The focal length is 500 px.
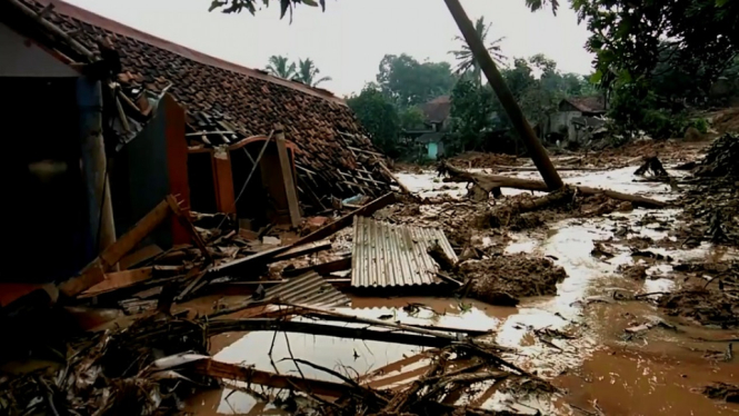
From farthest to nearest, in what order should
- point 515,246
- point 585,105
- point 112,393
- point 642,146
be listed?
point 585,105, point 642,146, point 515,246, point 112,393

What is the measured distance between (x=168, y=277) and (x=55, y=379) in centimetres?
240

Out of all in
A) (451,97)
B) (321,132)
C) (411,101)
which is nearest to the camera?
(321,132)

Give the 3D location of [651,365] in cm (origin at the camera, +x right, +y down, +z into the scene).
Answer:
(174, 97, 306)

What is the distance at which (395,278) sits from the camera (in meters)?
4.86

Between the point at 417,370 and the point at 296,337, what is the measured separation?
1029 mm

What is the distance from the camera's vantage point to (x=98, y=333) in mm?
3668

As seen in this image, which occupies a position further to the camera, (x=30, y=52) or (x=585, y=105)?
(x=585, y=105)

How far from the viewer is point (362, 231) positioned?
6418mm

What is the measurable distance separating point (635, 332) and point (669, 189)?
1001cm

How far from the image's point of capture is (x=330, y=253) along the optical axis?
6500 millimetres

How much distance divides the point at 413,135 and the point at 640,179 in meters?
25.8

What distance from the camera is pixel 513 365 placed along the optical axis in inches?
113

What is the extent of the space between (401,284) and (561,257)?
257cm

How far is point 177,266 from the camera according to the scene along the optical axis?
16.9 ft

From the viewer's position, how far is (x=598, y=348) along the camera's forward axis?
334 centimetres

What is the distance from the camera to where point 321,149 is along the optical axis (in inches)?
482

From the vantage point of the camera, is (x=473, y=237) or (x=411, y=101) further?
(x=411, y=101)

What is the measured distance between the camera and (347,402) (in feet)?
8.10

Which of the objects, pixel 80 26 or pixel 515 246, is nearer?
pixel 515 246

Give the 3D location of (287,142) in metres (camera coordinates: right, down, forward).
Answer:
(-1.58, -1.25, 9.56)

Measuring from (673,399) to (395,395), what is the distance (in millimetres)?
1496

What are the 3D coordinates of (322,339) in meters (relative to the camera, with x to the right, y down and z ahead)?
(-0.34, 0.95, 3.57)
